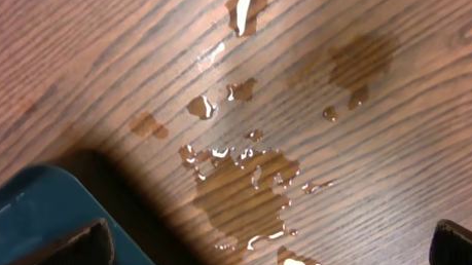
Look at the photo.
Tell me the sideways distance I'd have to cover to line up with the puddle at (243, 192).
Answer: It comes to 2.0 cm left.
What distance along the pointing axis separates the jaws from the puddle at (243, 192)?
Answer: 12.4 cm or so.
